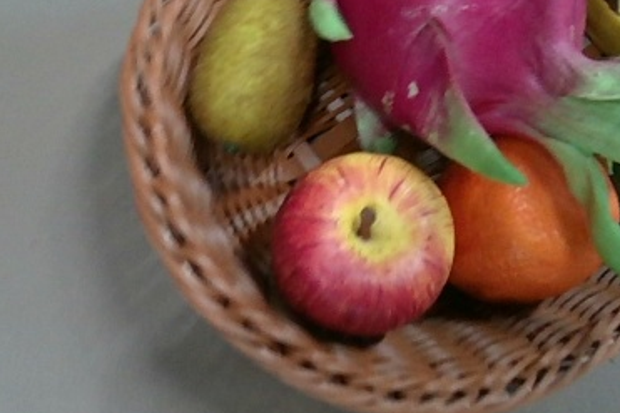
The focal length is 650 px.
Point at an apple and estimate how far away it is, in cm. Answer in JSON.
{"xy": [363, 229], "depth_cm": 24.3}
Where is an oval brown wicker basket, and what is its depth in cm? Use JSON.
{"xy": [470, 360], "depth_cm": 26.2}
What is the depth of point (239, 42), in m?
0.25
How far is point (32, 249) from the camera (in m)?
0.30
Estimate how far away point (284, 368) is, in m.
0.24
